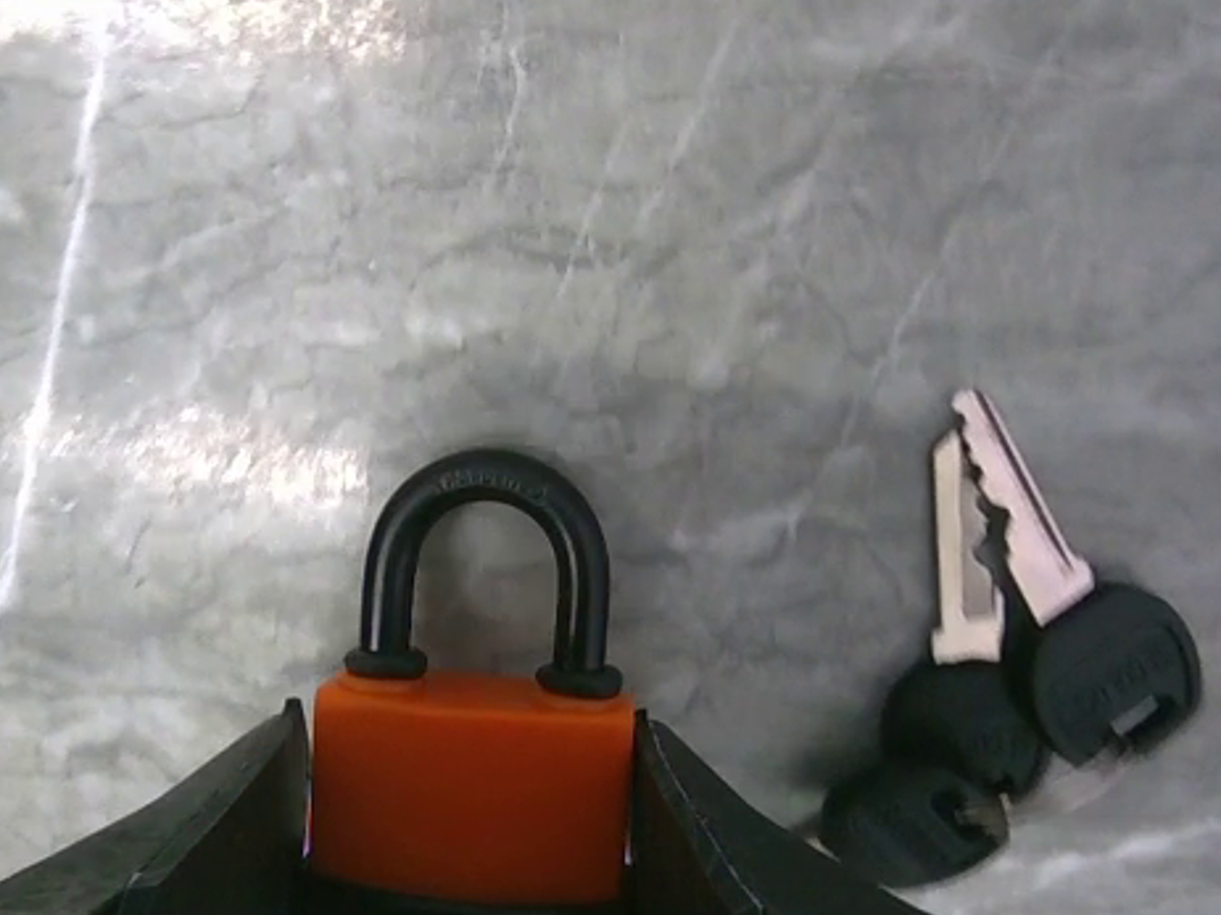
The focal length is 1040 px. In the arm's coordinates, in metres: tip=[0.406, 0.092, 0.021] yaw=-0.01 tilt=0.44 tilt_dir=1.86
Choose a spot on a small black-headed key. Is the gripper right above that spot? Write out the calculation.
Small black-headed key: at (908, 824)
Going straight down, the gripper lands at: (465, 737)
Offset right in the image: about 0.062 m
Offset up in the image: about -0.006 m
Image right, in the arm's axes = (cos(yaw), sin(yaw)) = (cos(-0.01), sin(-0.01)) = (1.000, -0.010)
Image up, in the arm's axes = (-sin(yaw), cos(yaw)) = (0.010, 1.000)
Move = offset right * image right + offset up * image up = 0.062 * (1.000, -0.010) + (-0.006) * (0.010, 1.000) = (0.062, -0.007) m
Goal = tip + move = (0.406, 0.092) + (0.062, -0.007) = (0.468, 0.085) m
Length of the move = sqrt(0.062^2 + (-0.007)^2) = 0.062 m
Lined up (within 0.02 m)? 0.062 >= 0.02, so no
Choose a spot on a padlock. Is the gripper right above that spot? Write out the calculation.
Padlock: at (462, 889)
Going straight down, the gripper lands at: (465, 737)
Offset right in the image: about 0.004 m
Offset up in the image: about -0.007 m
Image right, in the arm's axes = (cos(yaw), sin(yaw)) = (cos(-0.01), sin(-0.01)) = (1.000, -0.010)
Image up, in the arm's axes = (-sin(yaw), cos(yaw)) = (0.010, 1.000)
Move = offset right * image right + offset up * image up = 0.004 * (1.000, -0.010) + (-0.007) * (0.010, 1.000) = (0.004, -0.007) m
Goal = tip + move = (0.406, 0.092) + (0.004, -0.007) = (0.410, 0.085) m
Length of the move = sqrt(0.004^2 + (-0.007)^2) = 0.008 m
Lined up (within 0.02 m)? 0.008 < 0.02, so yes
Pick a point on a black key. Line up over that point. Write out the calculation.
Black key: at (1111, 665)
Going straight down, the gripper lands at: (465, 737)
Offset right in the image: about 0.084 m
Offset up in the image: about 0.019 m
Image right, in the arm's axes = (cos(yaw), sin(yaw)) = (cos(-0.01), sin(-0.01)) = (1.000, -0.010)
Image up, in the arm's axes = (-sin(yaw), cos(yaw)) = (0.010, 1.000)
Move = offset right * image right + offset up * image up = 0.084 * (1.000, -0.010) + 0.019 * (0.010, 1.000) = (0.084, 0.018) m
Goal = tip + move = (0.406, 0.092) + (0.084, 0.018) = (0.490, 0.110) m
Length of the move = sqrt(0.084^2 + 0.018^2) = 0.086 m
Already lined up (within 0.02 m)? 0.086 >= 0.02, so no
